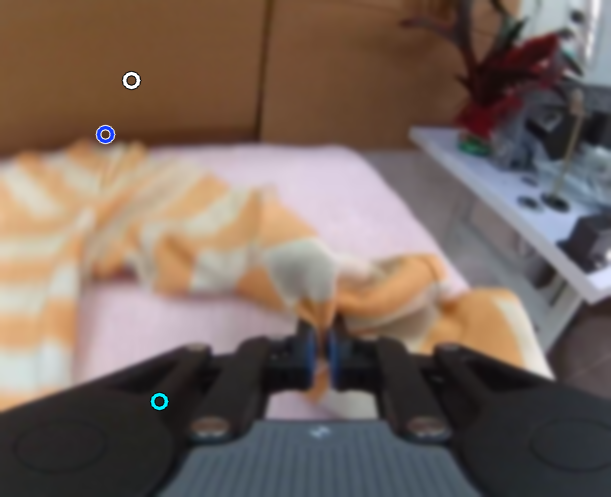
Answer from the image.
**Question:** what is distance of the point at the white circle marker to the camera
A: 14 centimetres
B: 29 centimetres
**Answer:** B

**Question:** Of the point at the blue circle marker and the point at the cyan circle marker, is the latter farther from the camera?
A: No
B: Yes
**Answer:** A

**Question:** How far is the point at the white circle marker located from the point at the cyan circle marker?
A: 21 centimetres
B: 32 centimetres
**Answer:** B

